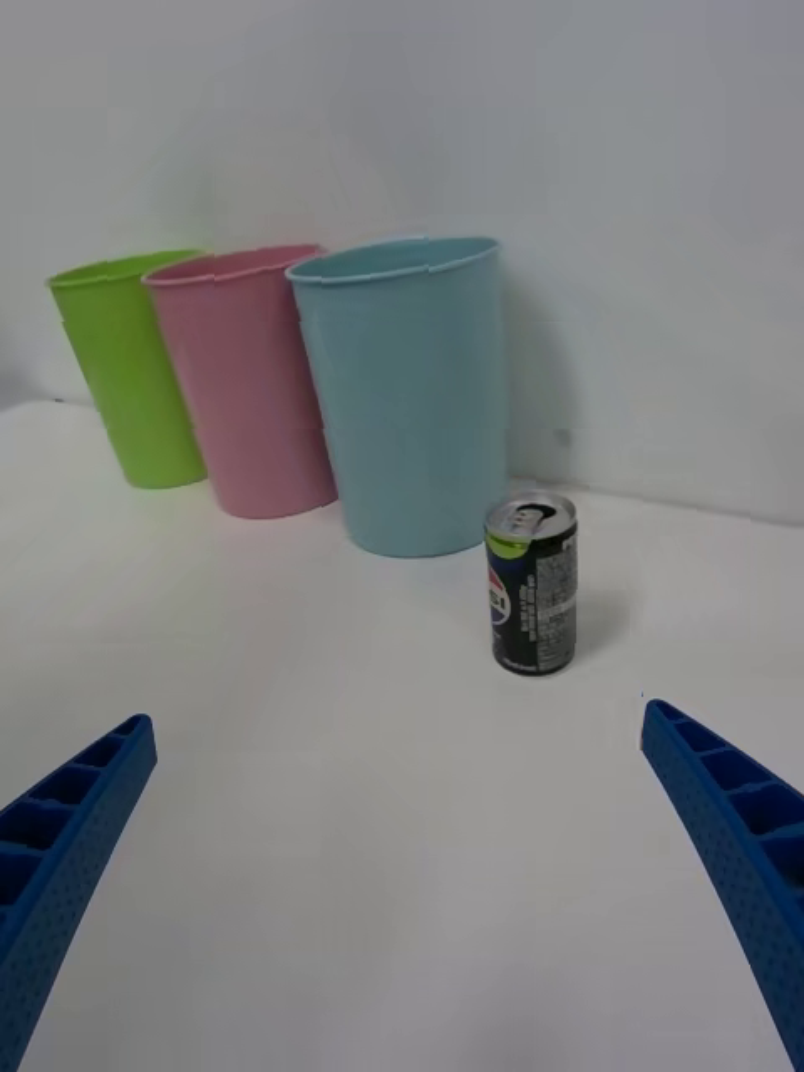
How wide does the small dark aluminum can measure, in centimetres? Tell me briefly.
=> Around 5.0 centimeters across.
Measure the small dark aluminum can for me, longest side. I need it in centimetres. Tell me briefly.
=> That's around 11.2 centimeters.
What's the straight distance from the white table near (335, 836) over to the pink bin near (253, 377), in centimetres? Tell me briefly.
=> It's about 37.3 centimeters.
farther from camera: the pink bin near (253, 377) or the lime green bin near (131, 367)? Tell me briefly.
=> The lime green bin is more distant.
